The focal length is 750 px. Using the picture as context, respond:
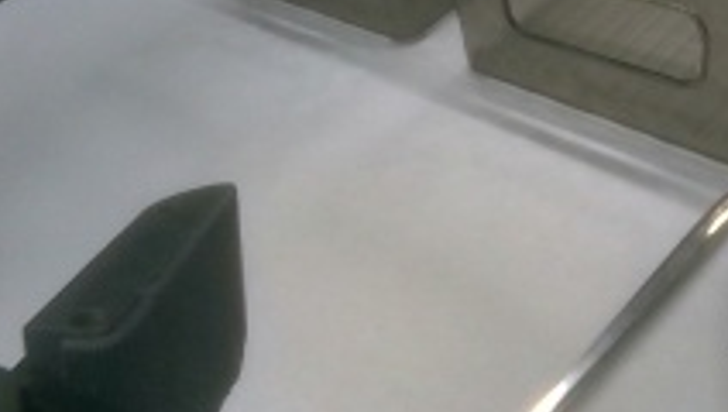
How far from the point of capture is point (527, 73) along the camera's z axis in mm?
307

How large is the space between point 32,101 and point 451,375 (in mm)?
293

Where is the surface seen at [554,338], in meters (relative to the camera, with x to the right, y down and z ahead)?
(0.059, 0.041, 0.229)

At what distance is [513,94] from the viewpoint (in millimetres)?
318

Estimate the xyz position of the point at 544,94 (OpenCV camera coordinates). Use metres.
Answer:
(0.076, -0.047, 0.307)

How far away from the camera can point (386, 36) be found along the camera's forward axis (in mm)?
370

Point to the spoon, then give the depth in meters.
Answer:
(558, 399), 0.214 meters

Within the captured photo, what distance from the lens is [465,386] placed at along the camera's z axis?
22.6cm

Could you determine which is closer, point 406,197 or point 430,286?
point 430,286

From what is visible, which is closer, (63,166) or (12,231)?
(12,231)

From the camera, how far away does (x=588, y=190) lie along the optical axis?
26.8 cm

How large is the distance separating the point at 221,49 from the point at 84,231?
0.130 meters

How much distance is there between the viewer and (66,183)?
1.150 feet

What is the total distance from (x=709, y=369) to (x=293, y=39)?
0.266 metres

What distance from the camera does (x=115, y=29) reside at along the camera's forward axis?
0.449m

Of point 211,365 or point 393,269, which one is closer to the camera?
point 211,365

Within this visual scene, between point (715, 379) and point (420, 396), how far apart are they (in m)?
0.086

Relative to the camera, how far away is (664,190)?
0.259 metres
